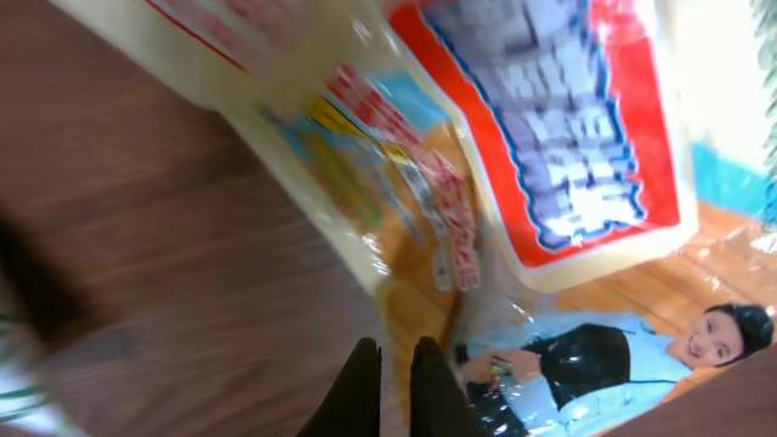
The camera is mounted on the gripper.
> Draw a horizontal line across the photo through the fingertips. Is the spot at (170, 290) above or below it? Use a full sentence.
In the photo, the spot at (170, 290) is above the fingertips.
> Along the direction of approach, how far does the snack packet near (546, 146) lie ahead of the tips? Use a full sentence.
Projected onto the approach axis, the distance from the fingertips to the snack packet near (546, 146) comes to 4.1cm.
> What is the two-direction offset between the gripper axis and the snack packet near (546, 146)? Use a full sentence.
Aligning the claw with the snack packet near (546, 146) in the gripper's frame takes 4.6cm to the right and 4.1cm up.
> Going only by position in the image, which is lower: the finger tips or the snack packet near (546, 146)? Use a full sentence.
In the image, the finger tips appear lower than the snack packet near (546, 146).
